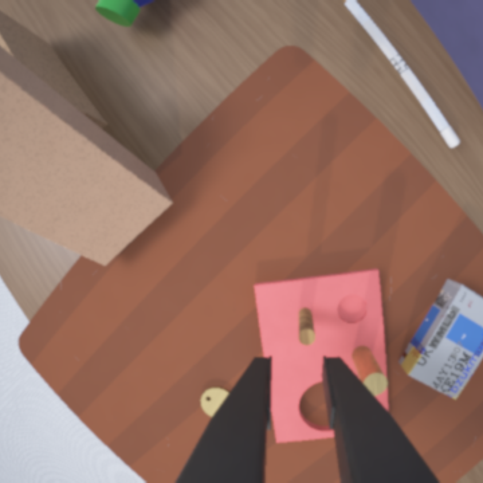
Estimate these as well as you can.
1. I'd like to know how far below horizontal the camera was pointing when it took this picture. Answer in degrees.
82 deg
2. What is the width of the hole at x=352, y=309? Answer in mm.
20 mm
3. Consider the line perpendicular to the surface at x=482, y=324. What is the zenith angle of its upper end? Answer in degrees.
0 deg
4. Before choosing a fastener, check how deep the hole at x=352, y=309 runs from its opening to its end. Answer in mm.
4 mm
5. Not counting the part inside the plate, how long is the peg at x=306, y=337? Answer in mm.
53 mm
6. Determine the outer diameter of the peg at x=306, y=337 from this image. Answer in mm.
9 mm
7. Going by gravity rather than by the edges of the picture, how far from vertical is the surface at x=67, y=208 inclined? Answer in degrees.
30 deg
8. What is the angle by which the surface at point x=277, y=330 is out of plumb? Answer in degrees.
90 deg
